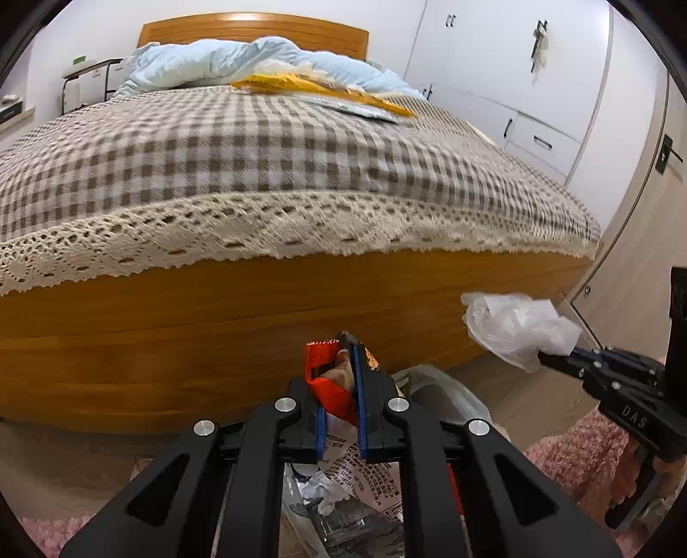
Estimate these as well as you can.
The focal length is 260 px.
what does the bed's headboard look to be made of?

brown wood

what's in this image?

A bedroom seen from a gripper camera, with a bed under a checkered, lace-edged cover, a clear container of trash below, and a second gripper at the right holding white plastic.

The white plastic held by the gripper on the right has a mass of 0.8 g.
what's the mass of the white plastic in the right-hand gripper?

0.8 g

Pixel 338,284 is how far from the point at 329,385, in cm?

Looks like 10.1cm.

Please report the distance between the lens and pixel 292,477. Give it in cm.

Close to 22.6cm.

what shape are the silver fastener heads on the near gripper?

They're round.

